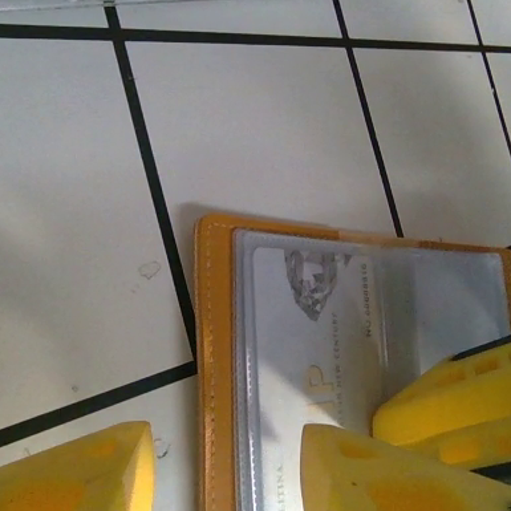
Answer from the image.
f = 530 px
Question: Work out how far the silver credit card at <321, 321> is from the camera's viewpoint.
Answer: 16.8 cm

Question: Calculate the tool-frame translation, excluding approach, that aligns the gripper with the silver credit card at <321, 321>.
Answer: right 3.1 cm, then down 2.0 cm

